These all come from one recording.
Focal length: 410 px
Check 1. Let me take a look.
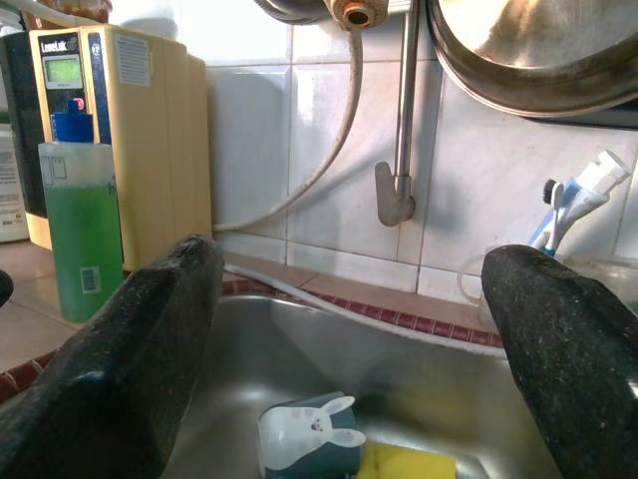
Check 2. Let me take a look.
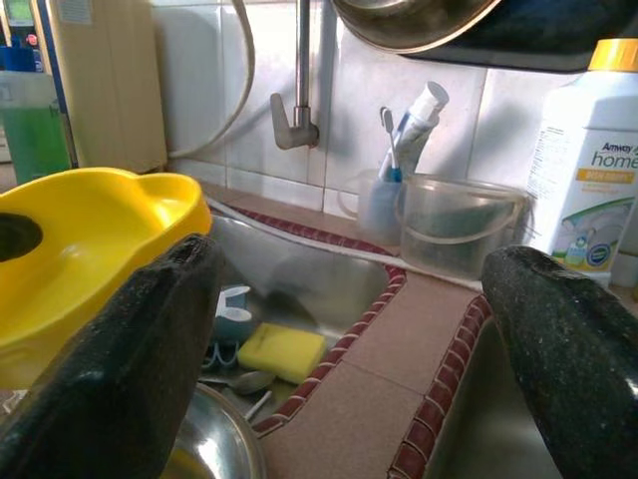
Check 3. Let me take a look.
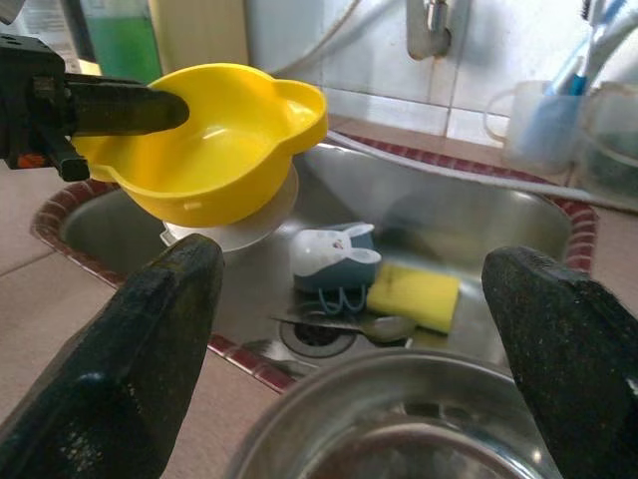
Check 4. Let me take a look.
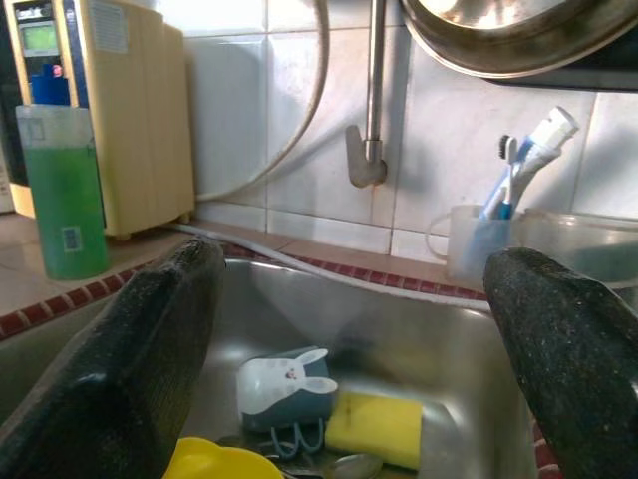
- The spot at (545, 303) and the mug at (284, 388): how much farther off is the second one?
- 33.9 cm.
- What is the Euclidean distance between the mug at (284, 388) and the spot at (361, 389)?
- 10.8 cm.
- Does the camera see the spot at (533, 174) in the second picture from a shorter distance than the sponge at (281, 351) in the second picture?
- Yes.
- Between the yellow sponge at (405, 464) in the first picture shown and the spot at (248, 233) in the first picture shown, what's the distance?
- 36.4 cm.
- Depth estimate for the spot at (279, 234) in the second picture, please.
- 52.8 cm.
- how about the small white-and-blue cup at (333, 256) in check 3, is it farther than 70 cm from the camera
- No.
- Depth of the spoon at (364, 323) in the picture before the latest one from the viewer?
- 45.0 cm.
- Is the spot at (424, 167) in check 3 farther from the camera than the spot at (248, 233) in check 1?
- No.
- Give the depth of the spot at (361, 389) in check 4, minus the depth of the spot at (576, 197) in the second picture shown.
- 13.7 cm.
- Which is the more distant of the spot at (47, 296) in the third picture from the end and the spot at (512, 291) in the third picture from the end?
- The spot at (47, 296) in the third picture from the end.
